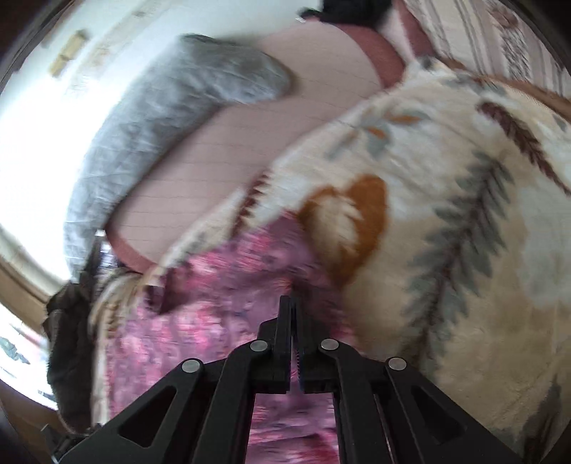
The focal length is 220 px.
Please report the distance between the lens and point [413, 161]. (in centimeters) Return JSON.
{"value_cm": 18.2}

Please report the distance between the lens and the floral garment at pixel [221, 321]. (in centimeters) Return JSON.
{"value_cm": 19.1}

Please report the distance between the lens and point [333, 192]. (in centimeters) Return JSON.
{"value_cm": 22.2}

Please report the distance between the lens and point [332, 148]. (in centimeters) Return JSON.
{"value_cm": 26.9}

Please report the distance between the lens and point [218, 177]. (in centimeters) Return JSON.
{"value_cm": 35.6}

